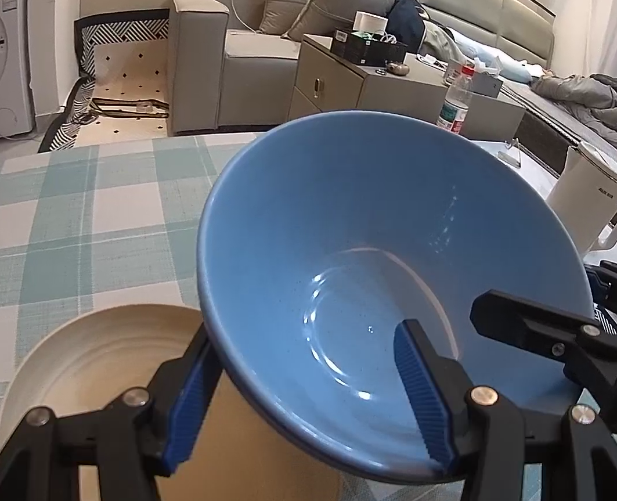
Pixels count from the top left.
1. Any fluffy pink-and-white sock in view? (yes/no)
no
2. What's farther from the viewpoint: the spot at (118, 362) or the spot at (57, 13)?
the spot at (57, 13)
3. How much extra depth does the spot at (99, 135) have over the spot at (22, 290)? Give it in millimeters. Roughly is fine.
1006 mm
